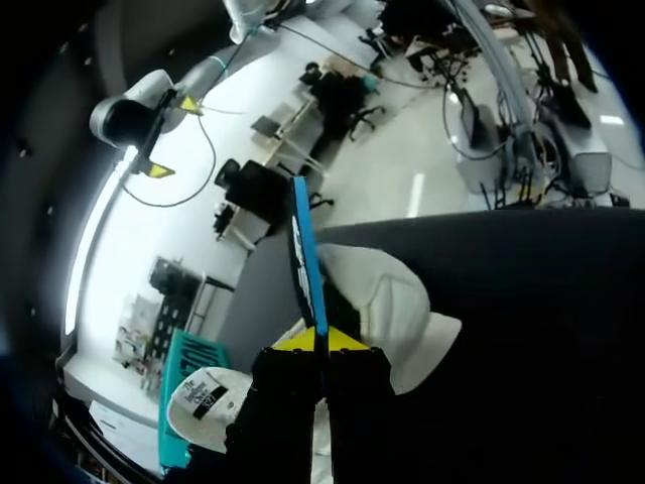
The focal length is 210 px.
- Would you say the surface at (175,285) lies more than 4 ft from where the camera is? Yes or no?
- Yes
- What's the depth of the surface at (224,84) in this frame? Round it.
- Around 8 ft
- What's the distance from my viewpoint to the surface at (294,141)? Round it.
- Around 10 ft
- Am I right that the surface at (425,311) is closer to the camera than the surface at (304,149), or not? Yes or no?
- Yes
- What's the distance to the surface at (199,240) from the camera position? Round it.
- Around 8 ft
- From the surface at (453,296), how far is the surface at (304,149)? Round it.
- Around 12 ft
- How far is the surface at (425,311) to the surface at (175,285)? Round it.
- Around 9 ft
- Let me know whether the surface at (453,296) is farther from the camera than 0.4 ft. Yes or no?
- Yes
